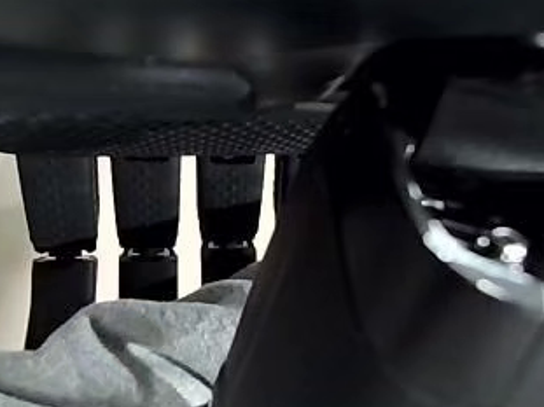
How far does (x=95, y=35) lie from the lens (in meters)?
0.057

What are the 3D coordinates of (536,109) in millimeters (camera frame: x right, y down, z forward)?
(30, -11, 65)

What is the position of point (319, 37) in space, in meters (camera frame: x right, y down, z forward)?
(0.005, -0.019, 0.062)

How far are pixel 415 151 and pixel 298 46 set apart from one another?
1.8 centimetres

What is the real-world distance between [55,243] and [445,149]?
0.347ft

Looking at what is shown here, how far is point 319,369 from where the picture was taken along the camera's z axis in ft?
0.231

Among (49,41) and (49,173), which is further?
(49,173)

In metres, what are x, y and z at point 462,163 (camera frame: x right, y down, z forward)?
(0.022, -0.005, 0.066)

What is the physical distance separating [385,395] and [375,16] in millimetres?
44

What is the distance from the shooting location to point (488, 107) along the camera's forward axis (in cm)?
6.4

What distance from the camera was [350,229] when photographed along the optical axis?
0.065 metres

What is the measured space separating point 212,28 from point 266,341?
0.045m

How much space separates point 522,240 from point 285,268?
29mm

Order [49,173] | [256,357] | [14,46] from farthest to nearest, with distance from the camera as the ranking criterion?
[49,173] > [256,357] > [14,46]

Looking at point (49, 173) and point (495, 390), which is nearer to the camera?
point (495, 390)

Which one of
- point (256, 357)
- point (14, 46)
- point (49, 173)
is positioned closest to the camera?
point (14, 46)

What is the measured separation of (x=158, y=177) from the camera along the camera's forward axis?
12.4 cm

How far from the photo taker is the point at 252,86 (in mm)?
72

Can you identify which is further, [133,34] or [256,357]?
[256,357]

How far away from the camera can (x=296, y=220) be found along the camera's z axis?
0.241 feet

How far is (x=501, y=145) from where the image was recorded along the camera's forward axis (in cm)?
6.6

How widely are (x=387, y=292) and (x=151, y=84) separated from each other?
0.132 ft

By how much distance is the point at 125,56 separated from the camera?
2.46 inches
